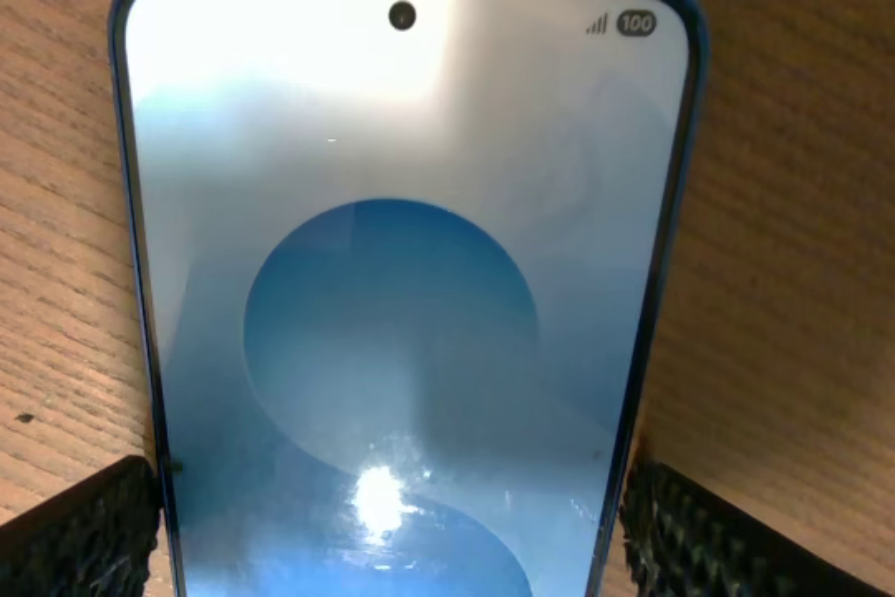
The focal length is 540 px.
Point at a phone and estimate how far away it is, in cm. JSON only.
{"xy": [403, 160], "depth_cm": 7.6}
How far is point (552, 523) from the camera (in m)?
0.10
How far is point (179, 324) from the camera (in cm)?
8.6
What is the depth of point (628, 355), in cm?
8.6
